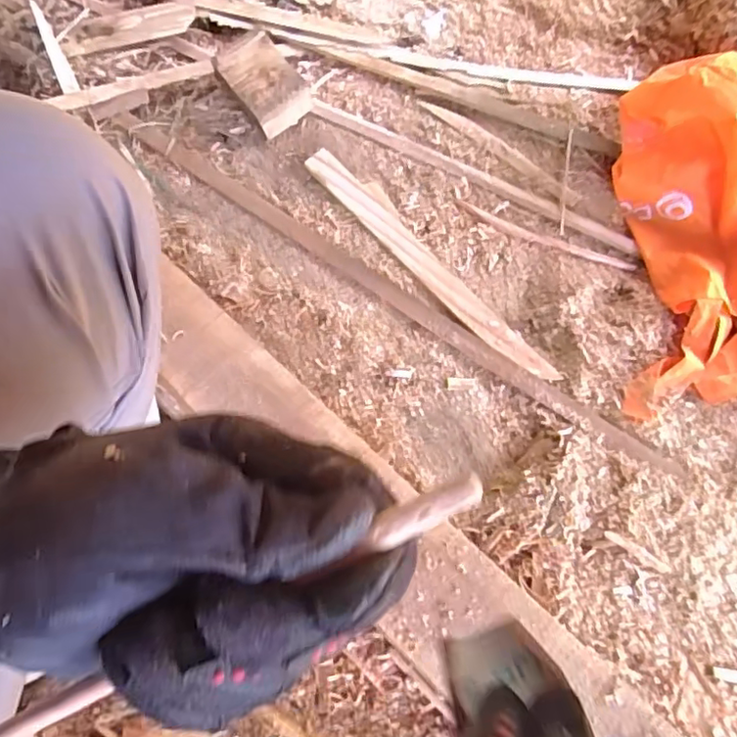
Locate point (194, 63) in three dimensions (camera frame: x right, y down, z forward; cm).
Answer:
(-24.8, -43.4, 86.2)

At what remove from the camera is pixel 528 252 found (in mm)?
790

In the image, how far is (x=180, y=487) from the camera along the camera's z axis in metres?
0.171

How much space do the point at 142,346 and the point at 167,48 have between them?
71.5 cm

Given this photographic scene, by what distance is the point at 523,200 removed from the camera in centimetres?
81.0

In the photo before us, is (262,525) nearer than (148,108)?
Yes

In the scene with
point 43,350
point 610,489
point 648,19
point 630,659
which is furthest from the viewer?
point 648,19

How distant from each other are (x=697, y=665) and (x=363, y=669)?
33.8cm

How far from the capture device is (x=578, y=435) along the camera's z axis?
2.300ft

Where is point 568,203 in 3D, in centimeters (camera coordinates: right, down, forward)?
(26.6, -22.0, 81.1)

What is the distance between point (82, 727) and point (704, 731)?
594 millimetres

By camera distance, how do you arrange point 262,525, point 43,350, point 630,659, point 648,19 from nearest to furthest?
point 262,525 < point 43,350 < point 630,659 < point 648,19

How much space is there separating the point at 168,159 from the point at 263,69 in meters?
0.173

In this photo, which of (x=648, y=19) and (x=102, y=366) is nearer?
(x=102, y=366)

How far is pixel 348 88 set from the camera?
86.0 centimetres

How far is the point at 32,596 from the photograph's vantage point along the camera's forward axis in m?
0.168

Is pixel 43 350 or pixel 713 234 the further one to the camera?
pixel 713 234

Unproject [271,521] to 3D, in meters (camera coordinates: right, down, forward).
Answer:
(-0.028, 0.044, 0.175)

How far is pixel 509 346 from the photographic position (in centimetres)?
73.5

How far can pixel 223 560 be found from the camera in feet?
0.563

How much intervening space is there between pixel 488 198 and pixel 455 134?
0.358 ft

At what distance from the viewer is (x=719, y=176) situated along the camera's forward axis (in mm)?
727

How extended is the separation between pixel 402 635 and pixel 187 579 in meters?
0.424
